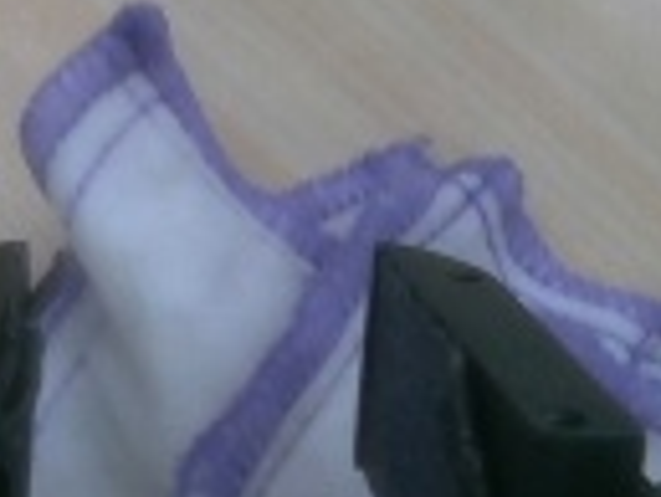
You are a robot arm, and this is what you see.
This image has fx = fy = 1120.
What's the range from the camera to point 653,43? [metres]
That's 0.197 m.
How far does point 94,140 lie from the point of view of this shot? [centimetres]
Somewhere near 14.6 cm.
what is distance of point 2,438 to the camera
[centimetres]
Around 7.0 cm.
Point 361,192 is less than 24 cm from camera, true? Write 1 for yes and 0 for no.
1
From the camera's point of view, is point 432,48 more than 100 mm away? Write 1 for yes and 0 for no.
1
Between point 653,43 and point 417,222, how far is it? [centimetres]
~5.7 cm
